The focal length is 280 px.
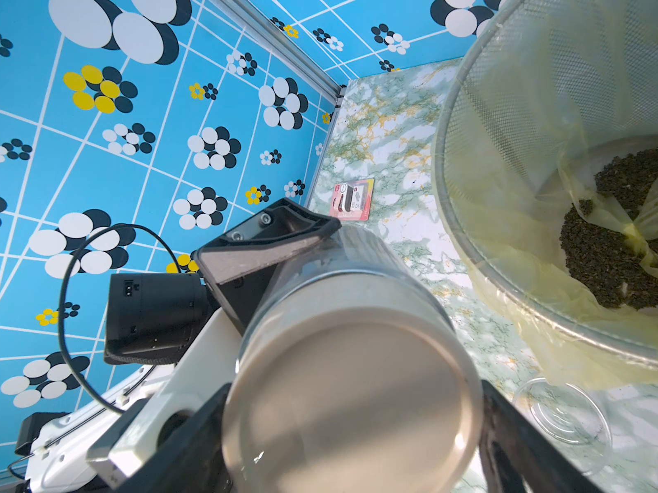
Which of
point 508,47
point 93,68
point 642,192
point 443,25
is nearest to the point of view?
point 508,47

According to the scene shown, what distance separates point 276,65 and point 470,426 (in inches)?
33.28

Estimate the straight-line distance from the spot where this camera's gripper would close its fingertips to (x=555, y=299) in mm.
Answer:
152

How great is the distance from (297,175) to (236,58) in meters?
0.317

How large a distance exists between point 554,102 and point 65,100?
2.505 feet

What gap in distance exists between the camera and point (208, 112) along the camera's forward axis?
0.669 meters

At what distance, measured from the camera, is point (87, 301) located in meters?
0.627

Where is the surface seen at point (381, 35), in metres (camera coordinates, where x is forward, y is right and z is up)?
(0.575, 0.114, 0.422)

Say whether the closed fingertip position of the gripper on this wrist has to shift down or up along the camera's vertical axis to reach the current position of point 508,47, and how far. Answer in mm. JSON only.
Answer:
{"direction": "up", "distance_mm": 208}

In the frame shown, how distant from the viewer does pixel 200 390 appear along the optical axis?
14.2 cm

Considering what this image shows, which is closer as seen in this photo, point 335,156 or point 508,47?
point 508,47

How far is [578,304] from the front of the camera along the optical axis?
0.546 ft

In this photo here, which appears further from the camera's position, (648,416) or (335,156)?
(335,156)

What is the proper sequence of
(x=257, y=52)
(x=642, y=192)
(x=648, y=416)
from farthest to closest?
(x=257, y=52), (x=642, y=192), (x=648, y=416)

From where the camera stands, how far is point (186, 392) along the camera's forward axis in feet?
0.448

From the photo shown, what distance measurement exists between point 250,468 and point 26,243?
718 mm

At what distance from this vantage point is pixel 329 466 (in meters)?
0.080

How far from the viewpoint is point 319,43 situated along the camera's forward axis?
2.216 ft

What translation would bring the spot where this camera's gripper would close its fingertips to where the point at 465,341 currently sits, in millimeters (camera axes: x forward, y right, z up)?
(336, 213, -93)

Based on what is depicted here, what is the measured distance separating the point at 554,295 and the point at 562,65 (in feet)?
0.695

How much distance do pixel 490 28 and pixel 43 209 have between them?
0.753 m

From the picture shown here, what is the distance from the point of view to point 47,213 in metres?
0.556

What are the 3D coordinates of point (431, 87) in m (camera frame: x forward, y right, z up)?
(0.567, 0.218, 0.316)

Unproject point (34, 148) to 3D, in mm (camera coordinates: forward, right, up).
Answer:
(522, -523, 163)

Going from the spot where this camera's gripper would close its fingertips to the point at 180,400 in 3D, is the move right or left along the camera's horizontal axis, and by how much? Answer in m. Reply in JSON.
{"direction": "left", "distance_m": 0.074}

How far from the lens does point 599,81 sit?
0.256 meters
